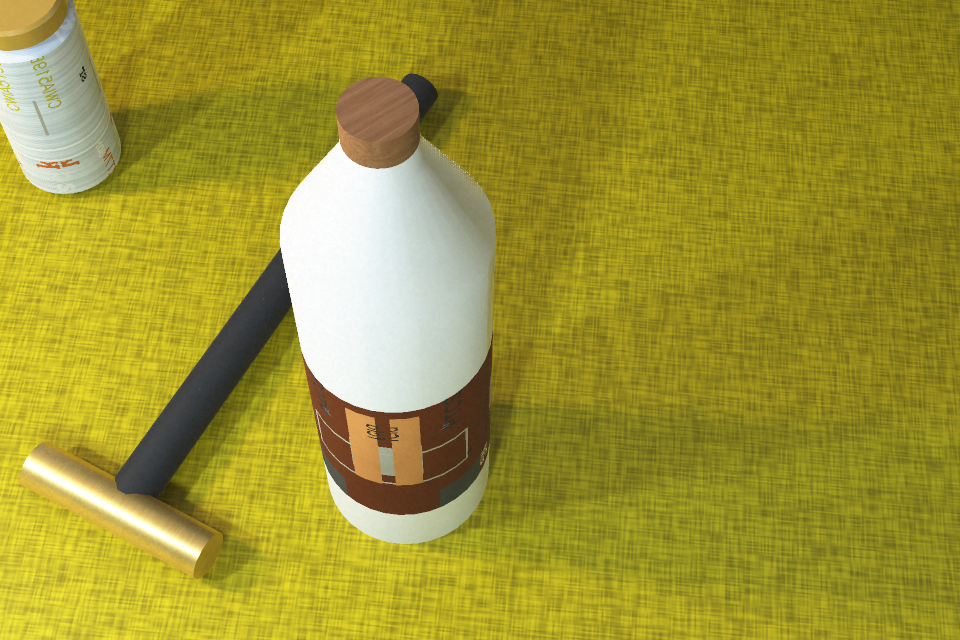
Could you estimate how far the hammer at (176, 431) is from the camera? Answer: Approx. 77.2 centimetres.
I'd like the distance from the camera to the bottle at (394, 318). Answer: Approx. 56.5 centimetres.
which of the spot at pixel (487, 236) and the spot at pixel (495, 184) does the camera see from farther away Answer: The spot at pixel (495, 184).
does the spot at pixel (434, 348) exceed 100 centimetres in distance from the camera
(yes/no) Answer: No.
